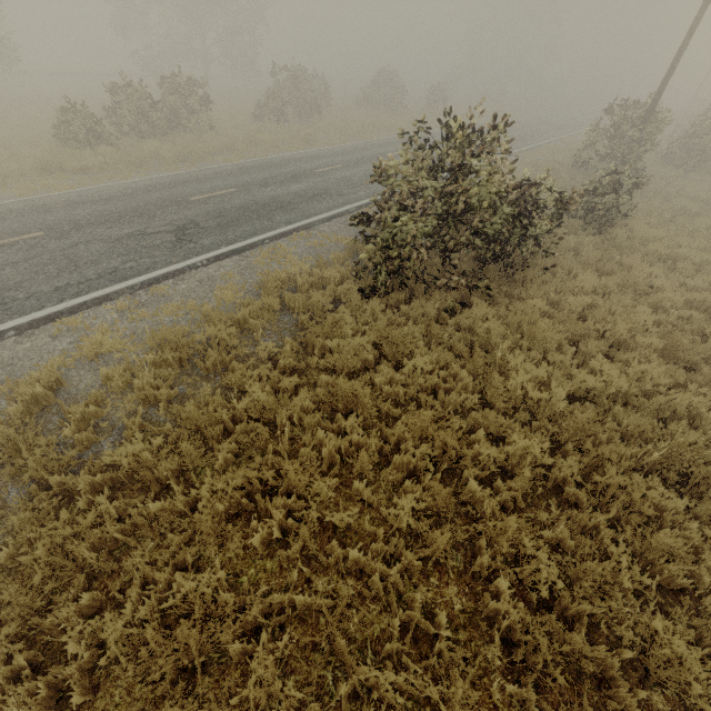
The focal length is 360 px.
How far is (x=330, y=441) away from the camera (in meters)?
4.71

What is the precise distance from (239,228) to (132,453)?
7.39 meters

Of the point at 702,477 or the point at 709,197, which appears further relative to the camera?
the point at 709,197

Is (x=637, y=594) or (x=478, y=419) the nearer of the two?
(x=637, y=594)

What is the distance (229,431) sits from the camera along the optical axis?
208 inches

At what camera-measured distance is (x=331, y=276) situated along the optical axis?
321 inches

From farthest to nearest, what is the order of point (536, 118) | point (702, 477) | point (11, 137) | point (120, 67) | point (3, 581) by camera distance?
1. point (120, 67)
2. point (536, 118)
3. point (11, 137)
4. point (702, 477)
5. point (3, 581)

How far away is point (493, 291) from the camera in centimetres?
816

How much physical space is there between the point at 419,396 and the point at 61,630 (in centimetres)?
483

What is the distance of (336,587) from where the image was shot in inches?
151

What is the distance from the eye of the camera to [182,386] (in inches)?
225

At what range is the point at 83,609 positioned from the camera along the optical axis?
3402 mm

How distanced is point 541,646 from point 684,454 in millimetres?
3589

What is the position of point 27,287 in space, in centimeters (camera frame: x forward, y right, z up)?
(717, -662, 138)

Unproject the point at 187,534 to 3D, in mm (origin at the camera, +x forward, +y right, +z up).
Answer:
(4031, -1909, -2035)

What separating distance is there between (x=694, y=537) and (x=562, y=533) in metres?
1.47

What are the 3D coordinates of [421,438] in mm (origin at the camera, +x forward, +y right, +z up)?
(5219, 970, -1215)

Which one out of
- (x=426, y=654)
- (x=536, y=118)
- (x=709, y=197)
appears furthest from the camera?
(x=536, y=118)

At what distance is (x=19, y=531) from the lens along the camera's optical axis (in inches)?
145

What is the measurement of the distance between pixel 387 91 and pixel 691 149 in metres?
25.1

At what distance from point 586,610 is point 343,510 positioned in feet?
8.81

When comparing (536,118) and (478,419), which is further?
(536,118)

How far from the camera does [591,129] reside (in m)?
17.0
